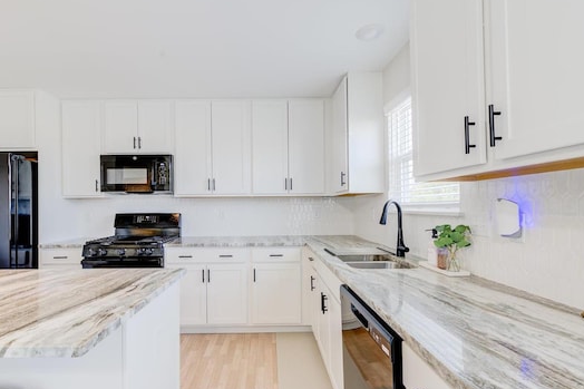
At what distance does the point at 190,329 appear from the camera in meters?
3.07

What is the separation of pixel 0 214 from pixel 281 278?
8.37 feet

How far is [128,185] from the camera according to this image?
3.18 metres

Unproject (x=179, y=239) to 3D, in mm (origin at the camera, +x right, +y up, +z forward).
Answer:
(-1205, -479, 3379)

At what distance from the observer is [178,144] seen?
11.0 ft

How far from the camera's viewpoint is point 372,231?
10.1 feet

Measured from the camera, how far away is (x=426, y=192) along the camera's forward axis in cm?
218

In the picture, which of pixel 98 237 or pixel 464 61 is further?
pixel 98 237

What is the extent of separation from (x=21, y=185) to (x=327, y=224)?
3025 mm

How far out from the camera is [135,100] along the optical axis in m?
3.34

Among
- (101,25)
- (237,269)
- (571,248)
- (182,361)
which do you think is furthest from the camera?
(237,269)

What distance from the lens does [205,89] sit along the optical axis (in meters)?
3.12

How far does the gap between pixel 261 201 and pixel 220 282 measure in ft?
3.46

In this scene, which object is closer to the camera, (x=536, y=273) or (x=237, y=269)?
(x=536, y=273)

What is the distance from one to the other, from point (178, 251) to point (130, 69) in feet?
5.41

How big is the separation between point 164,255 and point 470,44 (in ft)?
9.17

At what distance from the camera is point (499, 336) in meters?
0.89

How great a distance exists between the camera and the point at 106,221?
3.52 metres

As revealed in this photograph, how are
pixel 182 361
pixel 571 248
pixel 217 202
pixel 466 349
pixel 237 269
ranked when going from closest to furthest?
pixel 466 349 < pixel 571 248 < pixel 182 361 < pixel 237 269 < pixel 217 202

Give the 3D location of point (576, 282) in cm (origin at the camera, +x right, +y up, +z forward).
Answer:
(90, -28, 110)

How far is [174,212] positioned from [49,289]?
241cm

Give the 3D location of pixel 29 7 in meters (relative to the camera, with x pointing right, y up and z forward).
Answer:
(-1.48, 1.05, 1.76)

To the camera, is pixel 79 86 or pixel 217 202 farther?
pixel 217 202
